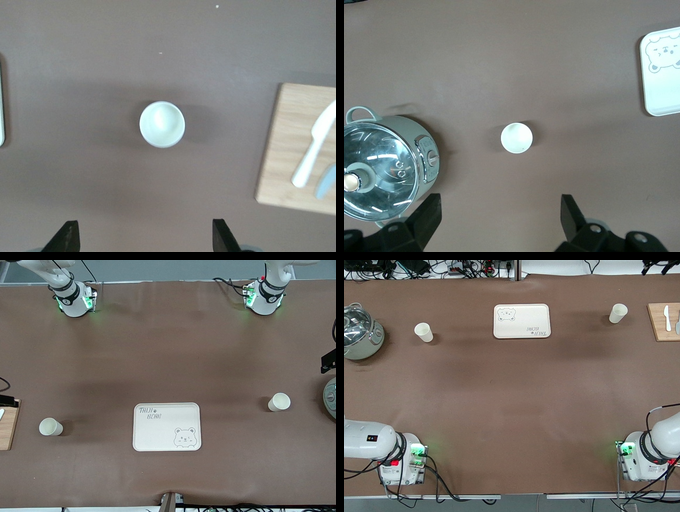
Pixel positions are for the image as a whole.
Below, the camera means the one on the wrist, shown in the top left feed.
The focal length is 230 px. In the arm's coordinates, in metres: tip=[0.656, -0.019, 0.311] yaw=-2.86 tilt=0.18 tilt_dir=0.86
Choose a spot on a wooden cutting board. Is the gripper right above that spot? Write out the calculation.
Wooden cutting board: pixel (290, 158)
Spot straight below the gripper: (176, 138)
Gap right in the image ≈ 0.217 m
Gap up in the image ≈ -0.033 m
Image right, in the arm's axes = (cos(yaw), sin(yaw)) = (cos(-2.86), sin(-2.86)) = (-0.961, -0.278)
Image up, in the arm's axes = (-sin(yaw), cos(yaw)) = (0.278, -0.961)
Move = gap right × image right + gap up × image up = 0.217 × (-0.961, -0.278) + (-0.033) × (0.278, -0.961) = (-0.218, -0.029) m
Target = tip + move = (0.656, -0.019) + (-0.218, -0.029) = (0.438, -0.048) m
Length of the move = √((-0.218)² + (-0.029)²) = 0.220 m
Lined up (within 0.02 m)? 0.220 ≥ 0.02, so no
